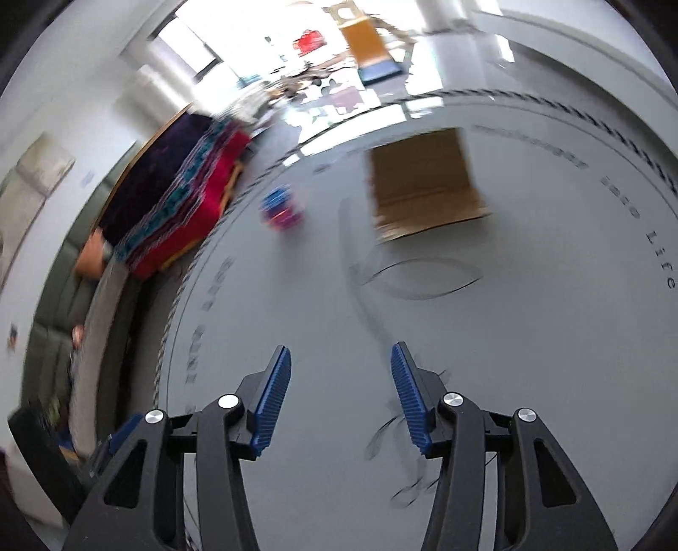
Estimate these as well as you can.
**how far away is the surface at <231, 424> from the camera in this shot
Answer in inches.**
2.6 inches

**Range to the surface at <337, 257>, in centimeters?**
25.4 centimeters

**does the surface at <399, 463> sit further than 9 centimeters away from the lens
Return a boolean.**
True

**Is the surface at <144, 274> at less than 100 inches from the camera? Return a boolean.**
True

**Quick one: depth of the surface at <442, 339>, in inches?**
6.8 inches

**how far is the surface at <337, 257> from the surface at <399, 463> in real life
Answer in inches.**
7.5 inches

